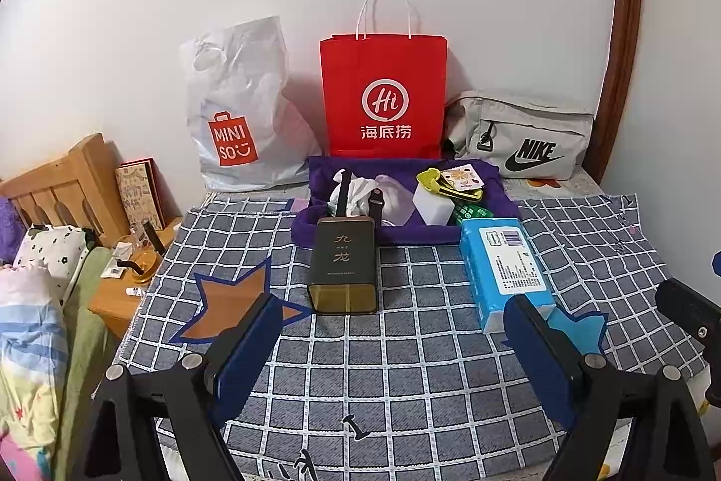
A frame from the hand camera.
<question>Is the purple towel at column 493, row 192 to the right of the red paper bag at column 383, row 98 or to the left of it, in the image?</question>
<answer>Right</answer>
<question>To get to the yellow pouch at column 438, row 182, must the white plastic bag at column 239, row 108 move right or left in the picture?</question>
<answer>Right</answer>
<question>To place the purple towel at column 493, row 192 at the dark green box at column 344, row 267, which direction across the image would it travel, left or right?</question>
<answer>Left</answer>
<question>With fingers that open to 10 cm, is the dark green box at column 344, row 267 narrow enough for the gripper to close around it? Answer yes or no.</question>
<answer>Yes</answer>
